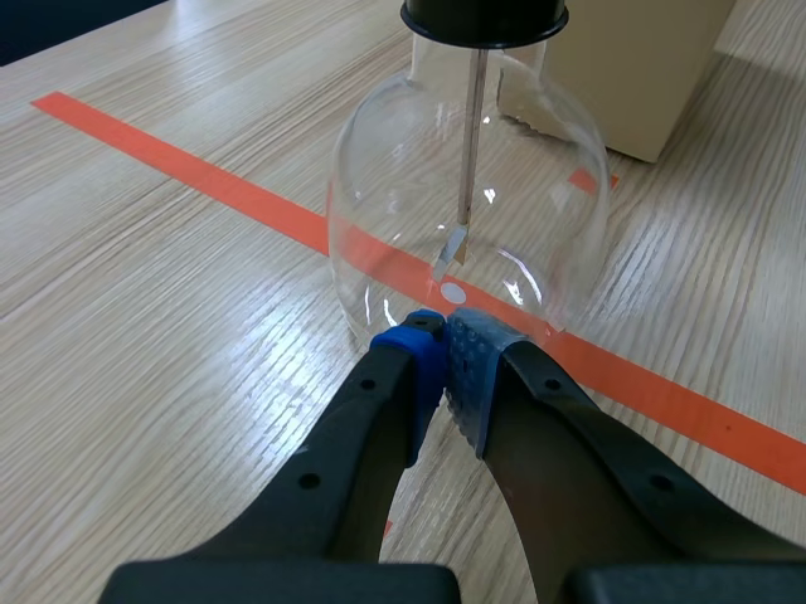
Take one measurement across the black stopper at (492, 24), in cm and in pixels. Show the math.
Actual size: about 3.7 cm
Endpoints: (407, 24), (564, 24)
Size in pixels = 564 - 407 = 157 px
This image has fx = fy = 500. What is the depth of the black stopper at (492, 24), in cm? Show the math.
Distance = focal length * actual size / size in pixels = 500 * 3.7 / 157 = 11.8 cm
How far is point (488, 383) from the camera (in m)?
0.12
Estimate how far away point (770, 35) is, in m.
0.38
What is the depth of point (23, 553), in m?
0.15
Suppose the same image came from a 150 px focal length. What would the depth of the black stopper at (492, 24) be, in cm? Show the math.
Distance = focal length * actual size / size in pixels = 150 * 3.7 / 157 = 3.5 cm
